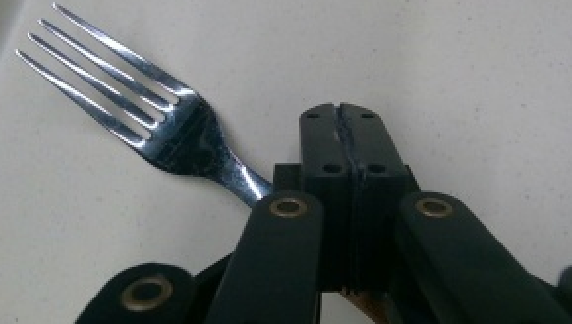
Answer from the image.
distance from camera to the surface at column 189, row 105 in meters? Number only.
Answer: 0.121
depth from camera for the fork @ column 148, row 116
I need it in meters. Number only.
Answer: 0.124
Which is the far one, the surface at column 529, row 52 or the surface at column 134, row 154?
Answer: surface at column 134, row 154
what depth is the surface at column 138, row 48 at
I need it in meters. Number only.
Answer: 0.132
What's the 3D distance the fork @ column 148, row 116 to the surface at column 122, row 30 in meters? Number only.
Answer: 0.032
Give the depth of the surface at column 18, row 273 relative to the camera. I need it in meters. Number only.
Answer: 0.124
